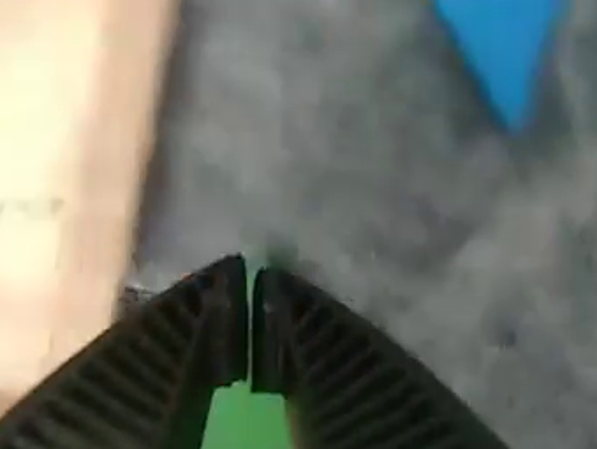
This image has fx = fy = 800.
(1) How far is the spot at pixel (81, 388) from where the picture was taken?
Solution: about 10.0 cm
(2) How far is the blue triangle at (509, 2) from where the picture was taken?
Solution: about 14.0 cm
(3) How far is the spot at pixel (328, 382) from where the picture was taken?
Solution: about 10.4 cm
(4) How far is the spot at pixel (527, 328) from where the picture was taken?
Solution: about 16.6 cm
